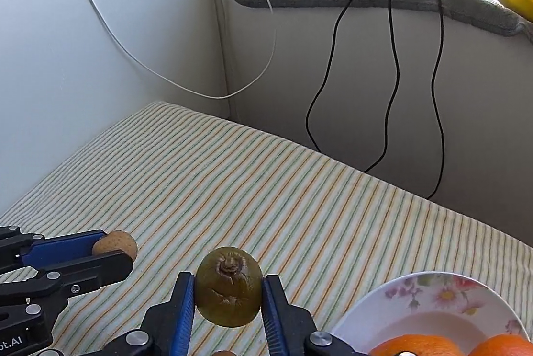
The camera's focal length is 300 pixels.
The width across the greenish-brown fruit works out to 2.7 cm.
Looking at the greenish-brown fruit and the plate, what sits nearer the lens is the greenish-brown fruit.
